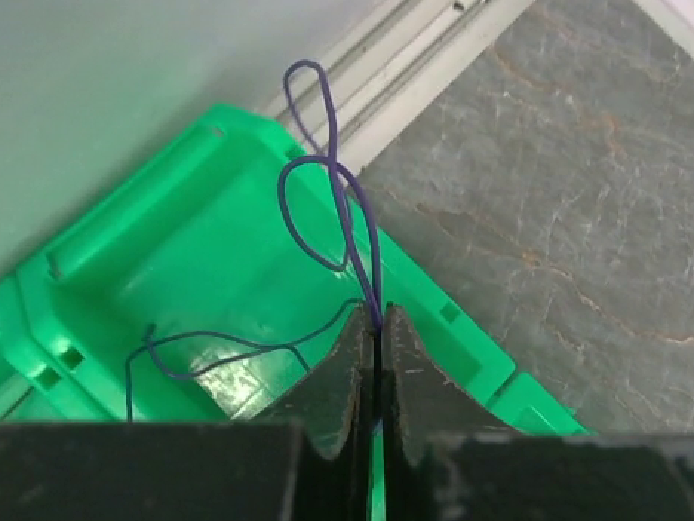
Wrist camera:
Tell me the distance from the viewpoint to pixel (x=582, y=324).
Roughly 0.317 m

From where this photo was taken, how far away is pixel (x=533, y=410)?
Roughly 0.227 m

What's the camera's distance to pixel (x=420, y=85)?
Roughly 0.335 m

Estimate how far pixel (x=125, y=290) lies from pixel (x=195, y=475) in the physical scene.
Roughly 0.282 m

Tell me how far it is between pixel (x=533, y=410) and pixel (x=582, y=324).
Roughly 0.110 m

From the camera's point of view, which is nearer: pixel (x=195, y=475) or pixel (x=91, y=235)?
Pixel (x=195, y=475)

Length of the straight line joining pixel (x=140, y=159) and pixel (x=420, y=85)?
Roughly 0.160 m

Report the depth value at pixel (x=140, y=159).
Roughly 0.285 m

